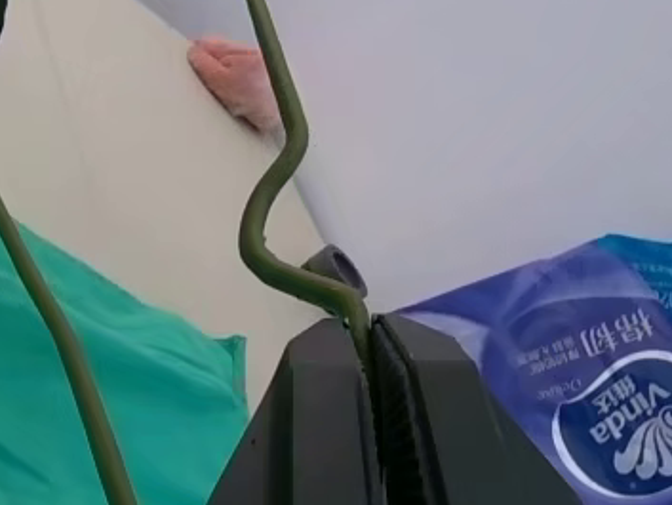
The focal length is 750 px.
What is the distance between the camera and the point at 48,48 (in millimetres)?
549

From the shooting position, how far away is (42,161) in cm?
44.6

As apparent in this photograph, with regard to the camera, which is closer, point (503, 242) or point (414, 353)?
point (414, 353)

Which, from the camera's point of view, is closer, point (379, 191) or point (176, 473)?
point (176, 473)

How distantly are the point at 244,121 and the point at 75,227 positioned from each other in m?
0.448

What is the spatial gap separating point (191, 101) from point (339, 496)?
71.1cm

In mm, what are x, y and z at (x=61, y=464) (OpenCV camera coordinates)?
(-112, 86, 296)

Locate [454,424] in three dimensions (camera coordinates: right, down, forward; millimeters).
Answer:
(12, 17, 75)

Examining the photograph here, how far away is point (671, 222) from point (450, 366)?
0.654m

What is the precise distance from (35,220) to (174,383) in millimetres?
120

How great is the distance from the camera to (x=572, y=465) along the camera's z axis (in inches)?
20.41

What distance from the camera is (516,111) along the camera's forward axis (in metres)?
0.774

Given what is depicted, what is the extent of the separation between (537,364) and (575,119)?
29.1cm

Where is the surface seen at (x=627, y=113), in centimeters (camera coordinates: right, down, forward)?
(27.3, -13.0, 72.4)

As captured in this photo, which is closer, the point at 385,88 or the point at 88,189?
the point at 88,189

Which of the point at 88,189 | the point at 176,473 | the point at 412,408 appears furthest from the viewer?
the point at 88,189

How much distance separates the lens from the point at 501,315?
0.590 m

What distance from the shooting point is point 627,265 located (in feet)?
2.002

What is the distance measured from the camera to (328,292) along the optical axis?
118mm

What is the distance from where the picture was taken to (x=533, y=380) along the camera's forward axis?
557mm

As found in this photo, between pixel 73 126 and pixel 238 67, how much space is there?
328 millimetres

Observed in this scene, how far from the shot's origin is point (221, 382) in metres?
0.422

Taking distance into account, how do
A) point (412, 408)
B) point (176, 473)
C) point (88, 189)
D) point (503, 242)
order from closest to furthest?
point (412, 408), point (176, 473), point (88, 189), point (503, 242)
